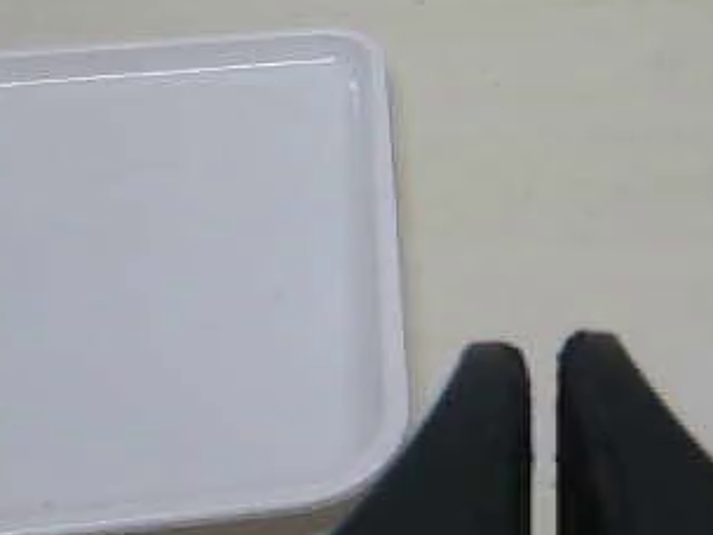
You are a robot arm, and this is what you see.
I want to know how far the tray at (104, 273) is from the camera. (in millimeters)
It's about 425mm away.
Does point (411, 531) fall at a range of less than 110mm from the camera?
yes
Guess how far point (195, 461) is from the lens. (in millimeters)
It's roughly 355mm from the lens.
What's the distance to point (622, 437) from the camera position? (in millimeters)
It's roughly 92mm from the lens.
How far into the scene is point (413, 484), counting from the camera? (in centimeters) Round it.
9cm.
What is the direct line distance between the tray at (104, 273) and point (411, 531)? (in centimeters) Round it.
Somewhere around 36cm.
